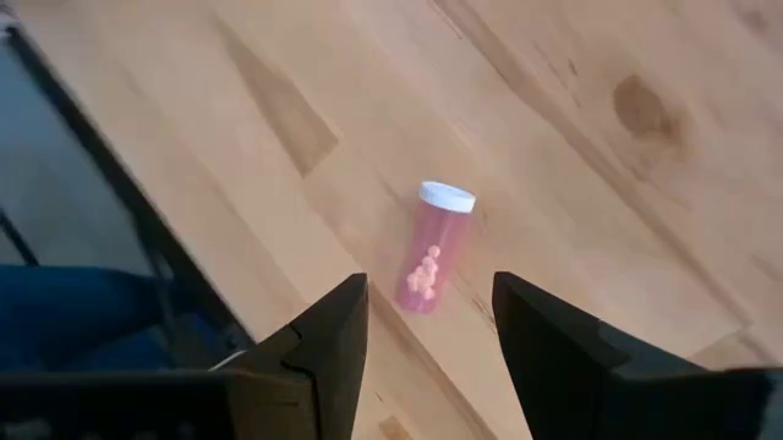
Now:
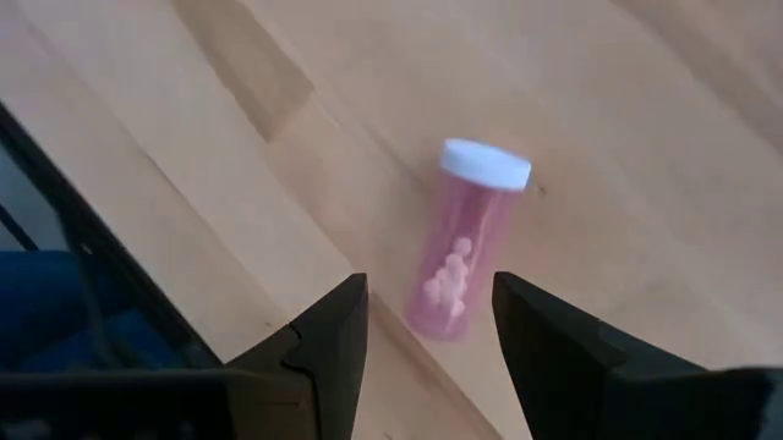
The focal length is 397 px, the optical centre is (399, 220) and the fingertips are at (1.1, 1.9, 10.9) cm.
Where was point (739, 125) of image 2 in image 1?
[601, 182]
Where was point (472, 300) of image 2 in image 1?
[438, 288]
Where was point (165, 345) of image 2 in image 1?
[211, 330]
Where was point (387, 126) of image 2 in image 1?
[385, 169]
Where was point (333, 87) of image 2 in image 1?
[350, 142]
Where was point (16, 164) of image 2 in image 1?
[99, 177]
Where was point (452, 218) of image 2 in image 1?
[426, 232]
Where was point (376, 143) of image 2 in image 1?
[377, 181]
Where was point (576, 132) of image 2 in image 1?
[505, 179]
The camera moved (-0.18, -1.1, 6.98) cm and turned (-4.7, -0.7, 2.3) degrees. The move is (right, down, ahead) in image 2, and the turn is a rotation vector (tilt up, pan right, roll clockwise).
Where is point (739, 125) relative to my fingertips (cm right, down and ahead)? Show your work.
In image 1: (601, 182)
Lens distortion: small
Corrected for the turn = (601, 182) rotated by (4.7, 0.7, -2.3) degrees = (607, 140)
Disparity in x = 607 − 739 = -132 px
Pixels from centre = 607 − 399 = 208 px
Depth = (focal length × move right − pixels from centre × move ahead) / disparity = (397 × (-0.18) − 208 × 6.98) / (-132) = (-71.46 − 1451.84) / (-132) = -1523.3 / (-132) = 11.5 cm
Right of the camera ≈ 10.0 cm
Down from the camera ≈ -2.8 cm
Offset = (right, down, depth) − fingertips = (10.0, -2.8, 11.5) − (1.1, 1.9, 10.9) = (8.9, -4.7, 0.6) cm
Between the fingers? no
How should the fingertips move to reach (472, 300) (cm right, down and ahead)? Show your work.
In image 1: (438, 288)
Lens distortion: small
Corrected for the turn = (438, 288) rotated by (4.7, 0.7, -2.3) degrees = (444, 253)
Disparity in y = 253 − 300 = -47 px
Pixels from centre = 253 − 220 = 33 px
Depth = (focal length × move down − pixels from centre × move ahead) / disparity = (397 × (-1.1) − 33 × 6.98) / (-47) = (-436.7 − 230.34) / (-47) = -667.04 / (-47) = 14.2 cm
Right of the camera = (x − centre x) × depth / focal length = (472 − 399) × 14.2 / 397 = 2.6 cm
Down from the camera = (y − centre y) × depth / focal length = (300 − 220) × 14.2 / 397 = 2.9 cm
Offset = (right, down, depth) − fingertips = (2.6, 2.9, 14.2) − (1.1, 1.9, 10.9) = (1.5, 1.0, 3.3) cm
Between the fingers? no
